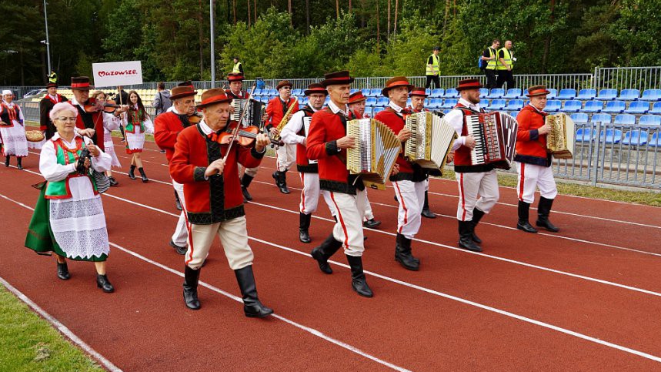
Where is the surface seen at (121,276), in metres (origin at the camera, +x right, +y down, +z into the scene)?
(-2.51, 1.09, 7.03)

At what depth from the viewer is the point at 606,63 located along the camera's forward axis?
30.3m

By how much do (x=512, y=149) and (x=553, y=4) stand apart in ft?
87.0

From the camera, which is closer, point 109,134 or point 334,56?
point 109,134

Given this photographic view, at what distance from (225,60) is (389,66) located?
1589cm

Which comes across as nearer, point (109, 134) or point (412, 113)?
point (412, 113)

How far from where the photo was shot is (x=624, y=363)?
15.2ft

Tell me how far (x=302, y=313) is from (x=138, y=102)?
9214 mm

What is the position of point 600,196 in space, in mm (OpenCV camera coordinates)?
(5458, 202, 11633)

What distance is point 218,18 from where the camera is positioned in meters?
59.9

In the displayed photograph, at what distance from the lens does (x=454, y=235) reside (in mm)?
8896

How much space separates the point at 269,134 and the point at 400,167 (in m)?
1.74

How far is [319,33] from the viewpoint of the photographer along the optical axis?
139 feet

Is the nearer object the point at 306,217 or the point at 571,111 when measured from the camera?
the point at 306,217

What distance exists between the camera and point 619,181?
1208 centimetres

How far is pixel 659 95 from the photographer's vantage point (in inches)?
648

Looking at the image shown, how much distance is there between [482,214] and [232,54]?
3893 centimetres

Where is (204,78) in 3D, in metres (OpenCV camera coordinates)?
(-10.82, -9.18, 50.35)

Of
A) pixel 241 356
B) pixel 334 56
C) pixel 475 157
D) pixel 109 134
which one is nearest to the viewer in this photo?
pixel 241 356

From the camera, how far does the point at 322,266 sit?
23.2 ft

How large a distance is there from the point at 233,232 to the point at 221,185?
48 cm

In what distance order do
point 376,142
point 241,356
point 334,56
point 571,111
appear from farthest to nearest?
point 334,56 > point 571,111 > point 376,142 > point 241,356

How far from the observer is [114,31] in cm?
7048
